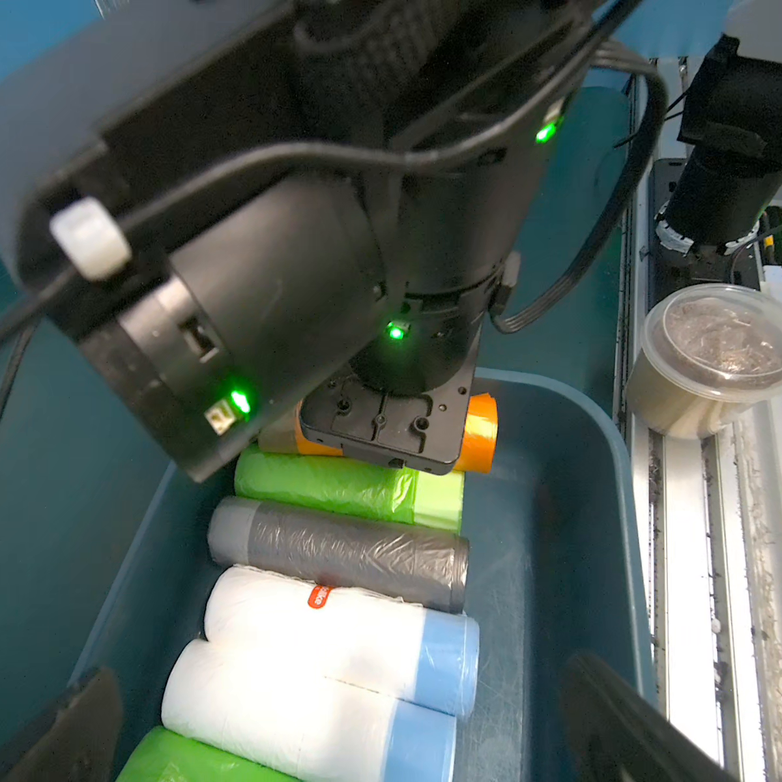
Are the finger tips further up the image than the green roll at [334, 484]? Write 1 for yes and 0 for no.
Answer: 0
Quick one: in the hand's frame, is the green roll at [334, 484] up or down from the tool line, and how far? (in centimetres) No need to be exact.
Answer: down 6 centimetres
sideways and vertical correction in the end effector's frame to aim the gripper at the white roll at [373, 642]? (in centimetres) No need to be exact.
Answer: right 2 centimetres, down 10 centimetres
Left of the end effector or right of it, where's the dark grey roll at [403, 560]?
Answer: right
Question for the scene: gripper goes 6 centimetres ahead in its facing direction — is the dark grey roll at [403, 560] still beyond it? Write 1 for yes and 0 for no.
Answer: 1
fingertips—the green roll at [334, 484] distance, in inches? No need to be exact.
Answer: roughly 7 inches
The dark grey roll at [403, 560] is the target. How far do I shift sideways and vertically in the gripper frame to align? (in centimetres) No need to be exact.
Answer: right 4 centimetres, down 8 centimetres
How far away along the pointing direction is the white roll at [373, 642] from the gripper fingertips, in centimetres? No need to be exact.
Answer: roughly 8 centimetres
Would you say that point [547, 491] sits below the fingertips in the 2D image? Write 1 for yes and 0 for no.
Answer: 0
